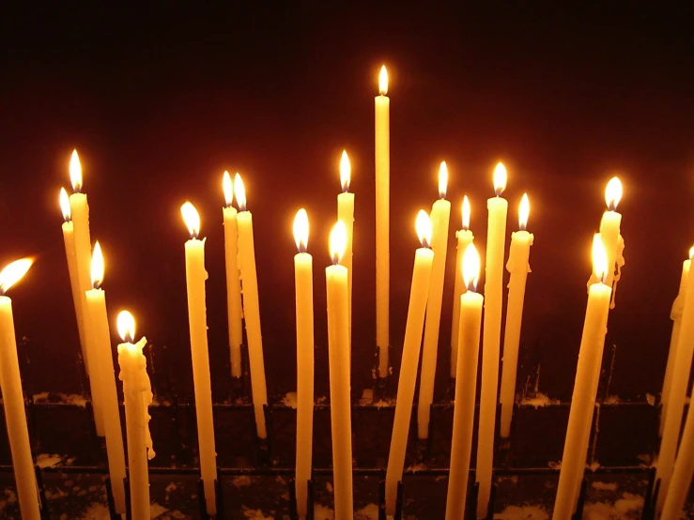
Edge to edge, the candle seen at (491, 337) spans 0.4 in.
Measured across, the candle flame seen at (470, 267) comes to 0.4 in.
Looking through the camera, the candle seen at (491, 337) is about 26.4 in away.
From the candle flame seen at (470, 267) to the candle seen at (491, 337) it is 3.6 in.
